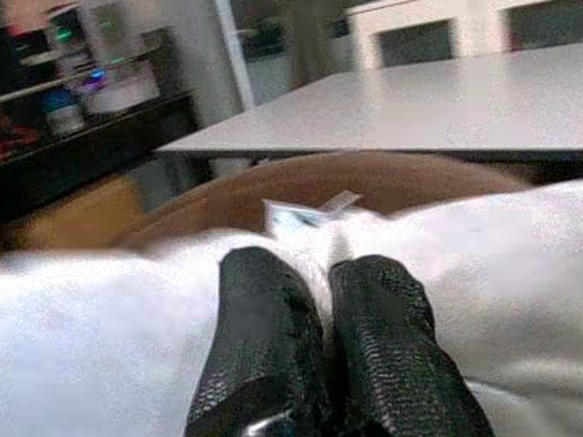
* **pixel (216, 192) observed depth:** 867 mm
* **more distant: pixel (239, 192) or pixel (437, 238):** pixel (239, 192)
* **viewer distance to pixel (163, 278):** 108 mm
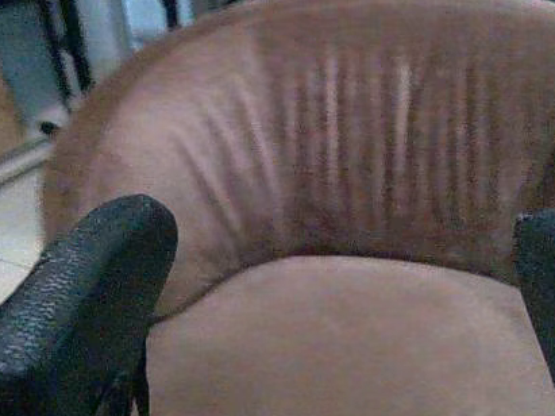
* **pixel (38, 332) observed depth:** 68 mm
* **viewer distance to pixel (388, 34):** 740 mm
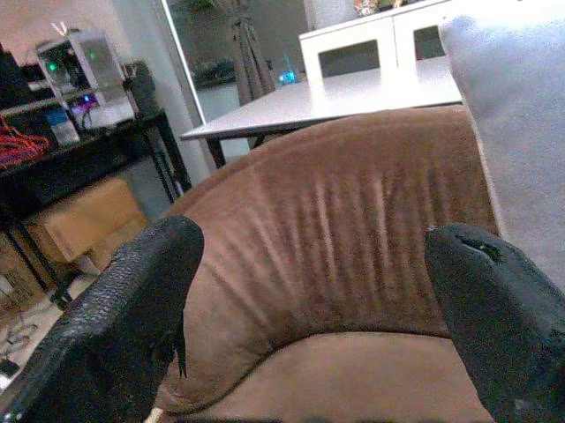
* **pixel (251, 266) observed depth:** 637 mm
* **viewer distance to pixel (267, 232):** 647 mm
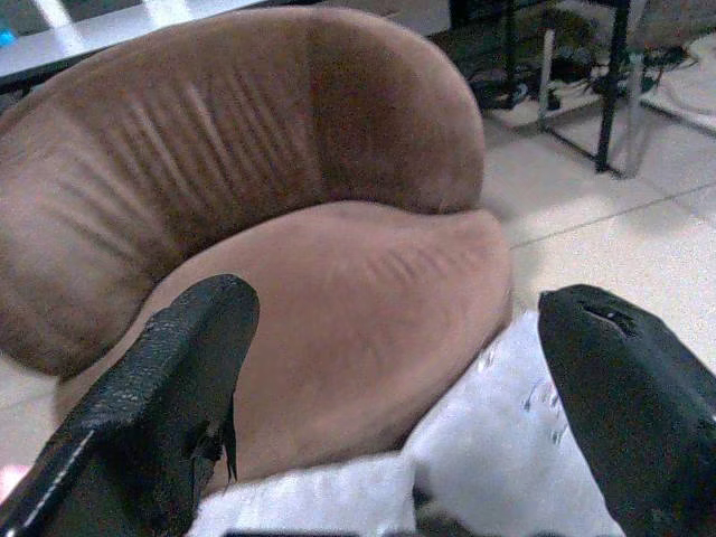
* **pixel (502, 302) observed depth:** 648 mm
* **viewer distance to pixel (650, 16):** 1075 mm
